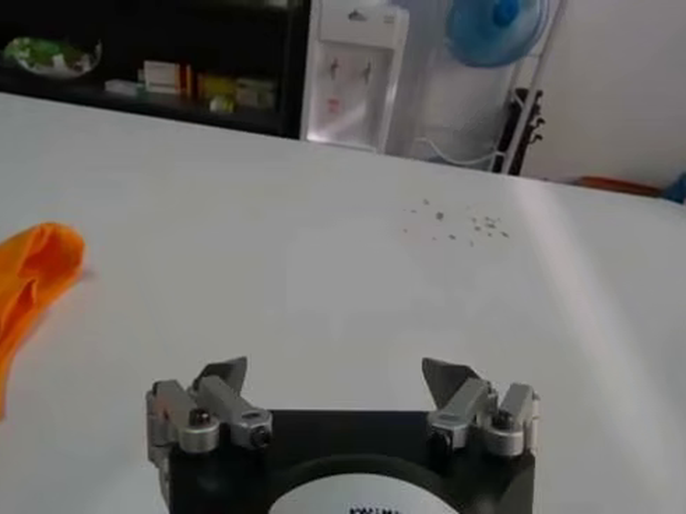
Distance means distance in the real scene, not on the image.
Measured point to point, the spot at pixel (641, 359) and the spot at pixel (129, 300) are 0.39 m apart.
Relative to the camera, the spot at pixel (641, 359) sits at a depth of 0.37 m.
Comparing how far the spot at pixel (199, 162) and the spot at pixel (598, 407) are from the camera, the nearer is the spot at pixel (598, 407).
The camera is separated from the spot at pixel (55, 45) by 1.67 m.
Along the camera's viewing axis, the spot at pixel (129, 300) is 0.33 m out.
